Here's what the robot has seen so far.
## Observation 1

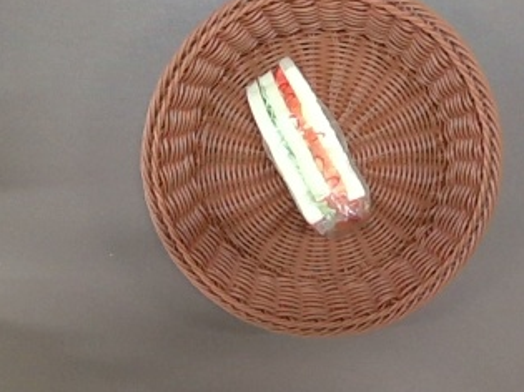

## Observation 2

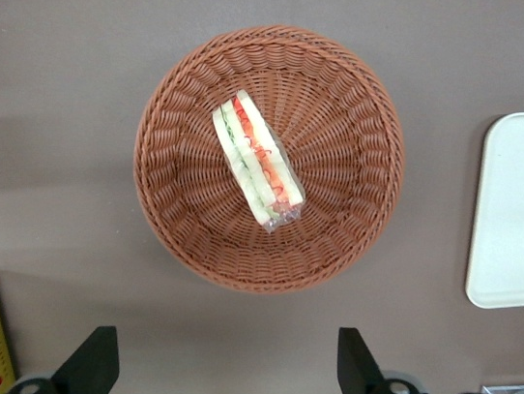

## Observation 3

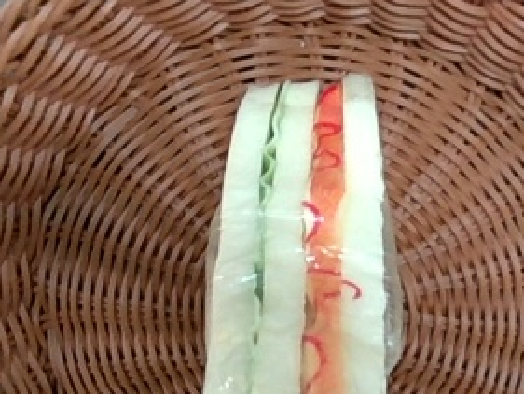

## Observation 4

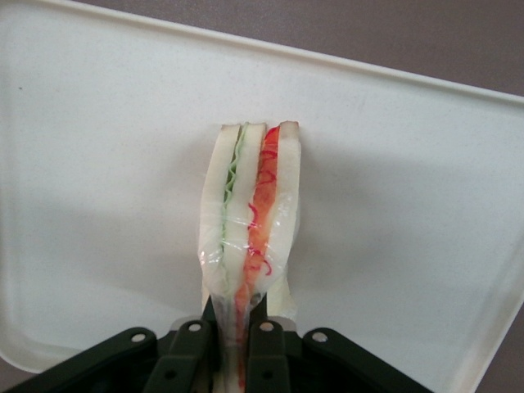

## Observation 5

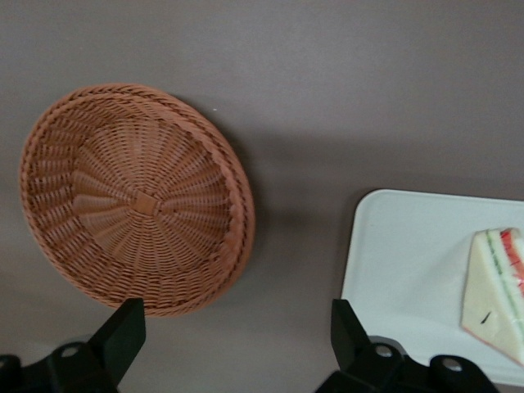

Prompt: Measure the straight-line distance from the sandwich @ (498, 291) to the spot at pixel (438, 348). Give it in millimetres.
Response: 137 mm

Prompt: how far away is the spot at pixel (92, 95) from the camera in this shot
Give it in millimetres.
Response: 334 mm

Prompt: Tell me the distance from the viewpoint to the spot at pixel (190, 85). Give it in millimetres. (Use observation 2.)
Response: 398 mm

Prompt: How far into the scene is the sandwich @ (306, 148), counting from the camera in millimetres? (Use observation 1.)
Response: 484 mm

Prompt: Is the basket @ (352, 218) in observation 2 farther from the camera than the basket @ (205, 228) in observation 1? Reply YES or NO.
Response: NO

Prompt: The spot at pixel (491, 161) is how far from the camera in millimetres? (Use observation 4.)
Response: 204 mm

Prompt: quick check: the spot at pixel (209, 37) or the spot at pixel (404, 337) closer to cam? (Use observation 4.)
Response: the spot at pixel (209, 37)

